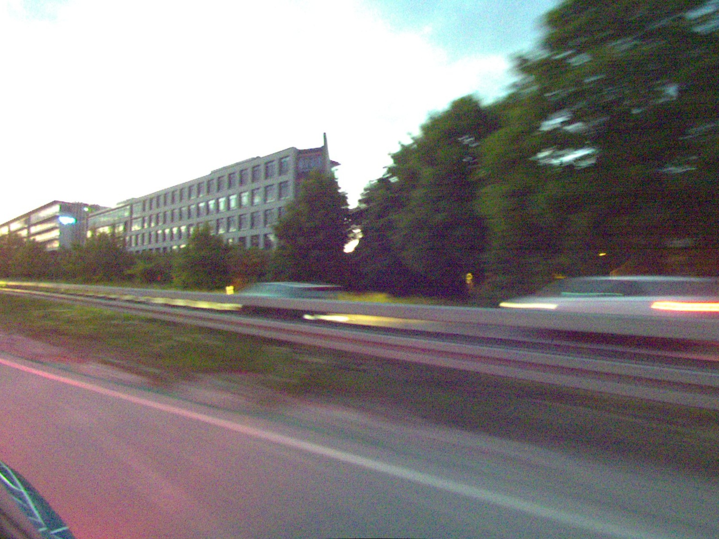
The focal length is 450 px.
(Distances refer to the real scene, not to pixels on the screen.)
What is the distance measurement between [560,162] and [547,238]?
5.04 meters

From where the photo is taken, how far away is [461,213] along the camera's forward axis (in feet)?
78.8

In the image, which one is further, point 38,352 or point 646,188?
point 646,188

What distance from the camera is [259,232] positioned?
66.2m

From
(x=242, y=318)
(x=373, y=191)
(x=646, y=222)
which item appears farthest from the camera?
(x=373, y=191)

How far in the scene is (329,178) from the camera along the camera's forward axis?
40.2 meters

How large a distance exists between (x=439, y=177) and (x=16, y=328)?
64.1ft

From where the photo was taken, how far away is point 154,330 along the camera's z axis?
1122cm

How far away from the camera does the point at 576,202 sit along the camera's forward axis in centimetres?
1531

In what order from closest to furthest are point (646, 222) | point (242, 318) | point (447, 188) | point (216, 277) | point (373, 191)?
point (242, 318) → point (646, 222) → point (447, 188) → point (373, 191) → point (216, 277)

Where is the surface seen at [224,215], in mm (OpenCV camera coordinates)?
(-21706, -8506, 73350)

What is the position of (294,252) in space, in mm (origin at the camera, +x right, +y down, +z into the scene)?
(-5576, -1468, 38897)

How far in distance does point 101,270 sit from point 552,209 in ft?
244

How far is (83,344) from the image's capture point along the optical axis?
9.90 m

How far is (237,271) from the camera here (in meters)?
53.0

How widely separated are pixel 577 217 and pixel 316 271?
33.1m

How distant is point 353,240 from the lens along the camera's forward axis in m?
39.0

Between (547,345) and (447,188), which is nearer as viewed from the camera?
(547,345)

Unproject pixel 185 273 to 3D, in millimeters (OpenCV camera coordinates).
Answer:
(-19380, 427, 50890)

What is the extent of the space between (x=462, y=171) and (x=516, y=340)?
641 inches

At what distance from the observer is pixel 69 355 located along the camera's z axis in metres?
9.01

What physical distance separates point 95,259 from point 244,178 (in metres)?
26.7

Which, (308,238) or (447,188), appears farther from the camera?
(308,238)
